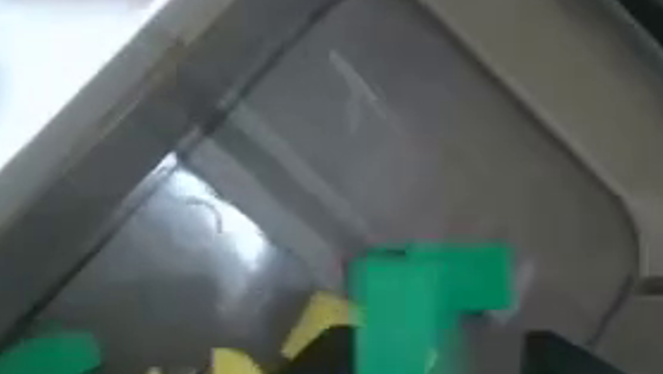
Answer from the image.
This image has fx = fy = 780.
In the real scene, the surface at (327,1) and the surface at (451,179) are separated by 59 millimetres, point to point.
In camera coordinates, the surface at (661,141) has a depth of 232 millimetres.
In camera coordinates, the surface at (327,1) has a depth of 213 millimetres.
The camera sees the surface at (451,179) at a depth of 214 millimetres.
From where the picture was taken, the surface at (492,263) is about 200 millimetres away.
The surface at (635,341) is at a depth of 216 millimetres.
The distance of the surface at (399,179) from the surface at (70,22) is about 91 millimetres.
